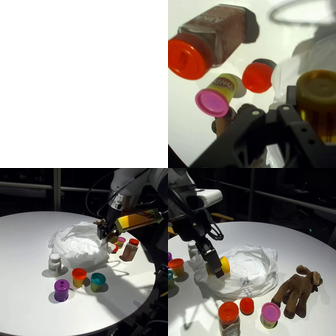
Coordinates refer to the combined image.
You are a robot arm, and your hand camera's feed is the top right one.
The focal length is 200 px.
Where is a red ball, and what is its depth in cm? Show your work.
Location: (257, 78)
Edge pixels: (255, 92), (258, 62)
Apparent span = sqrt((258 - 255)^2 + (92 - 62)^2) = 30 px
Physical span: about 4.1 cm
Depth = focal length * physical span / apparent span = 200 * 4.1 / 30 = 27.3 cm
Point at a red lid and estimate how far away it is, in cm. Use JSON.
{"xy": [186, 56], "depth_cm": 17.6}
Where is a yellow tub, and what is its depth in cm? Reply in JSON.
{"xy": [324, 86], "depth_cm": 15.2}
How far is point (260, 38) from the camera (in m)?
0.275
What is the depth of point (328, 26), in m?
0.245
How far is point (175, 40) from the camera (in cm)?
17.3
